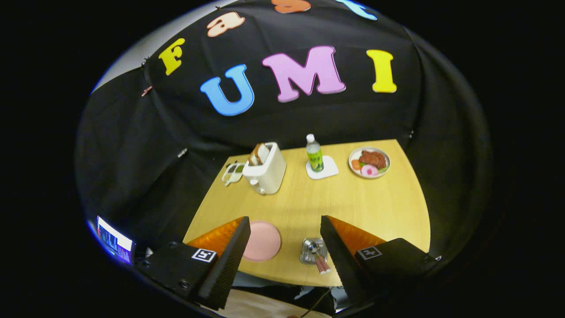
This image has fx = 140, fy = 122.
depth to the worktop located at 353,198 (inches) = 19.9
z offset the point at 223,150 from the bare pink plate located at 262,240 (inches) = 22.7
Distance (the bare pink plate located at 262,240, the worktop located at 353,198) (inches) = 15.5
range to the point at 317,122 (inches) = 29.3
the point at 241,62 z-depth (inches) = 20.1
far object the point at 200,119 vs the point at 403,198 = point at 200,119
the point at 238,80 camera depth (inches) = 23.4
